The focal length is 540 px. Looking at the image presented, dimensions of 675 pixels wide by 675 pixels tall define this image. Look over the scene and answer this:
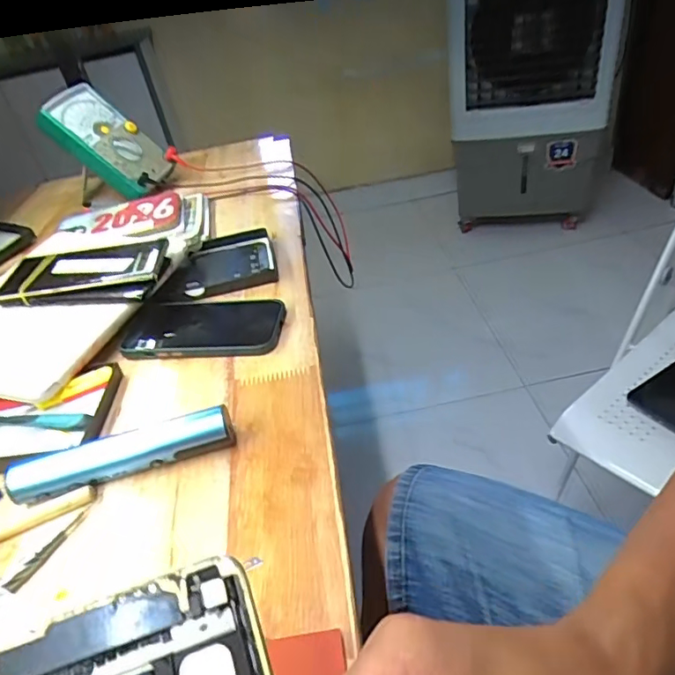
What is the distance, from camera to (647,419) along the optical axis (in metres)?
0.708

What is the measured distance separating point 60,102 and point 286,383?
0.600 metres

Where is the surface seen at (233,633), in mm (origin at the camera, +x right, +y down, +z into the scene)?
(-34, 96, 174)

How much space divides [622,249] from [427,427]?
37.62 inches

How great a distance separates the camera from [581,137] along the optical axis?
5.652 feet

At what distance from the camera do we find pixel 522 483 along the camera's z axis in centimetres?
125.0

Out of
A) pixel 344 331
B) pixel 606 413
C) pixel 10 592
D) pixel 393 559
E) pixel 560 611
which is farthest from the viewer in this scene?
pixel 344 331

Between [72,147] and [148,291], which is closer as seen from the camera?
[148,291]

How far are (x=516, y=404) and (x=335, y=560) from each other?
1.104 metres

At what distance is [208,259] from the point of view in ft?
2.067

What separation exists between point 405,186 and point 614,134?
78.8 cm

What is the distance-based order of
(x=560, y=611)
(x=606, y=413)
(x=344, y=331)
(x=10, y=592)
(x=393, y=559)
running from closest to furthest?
(x=10, y=592) → (x=560, y=611) → (x=393, y=559) → (x=606, y=413) → (x=344, y=331)

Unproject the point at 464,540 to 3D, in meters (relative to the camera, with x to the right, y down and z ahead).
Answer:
(0.112, 0.179, 0.472)

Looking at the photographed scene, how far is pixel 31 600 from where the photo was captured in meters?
0.318

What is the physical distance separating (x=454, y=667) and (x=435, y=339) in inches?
64.59

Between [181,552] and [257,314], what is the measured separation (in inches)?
9.09

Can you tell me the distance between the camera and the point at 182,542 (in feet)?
1.136

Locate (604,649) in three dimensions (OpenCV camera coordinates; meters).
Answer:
(0.097, 0.113, 0.195)

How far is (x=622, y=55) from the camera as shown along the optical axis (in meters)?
1.928

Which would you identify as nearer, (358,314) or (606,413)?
(606,413)

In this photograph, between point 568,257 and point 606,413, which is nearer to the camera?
point 606,413

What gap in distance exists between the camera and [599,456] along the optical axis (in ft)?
2.249

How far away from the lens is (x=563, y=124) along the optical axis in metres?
1.539
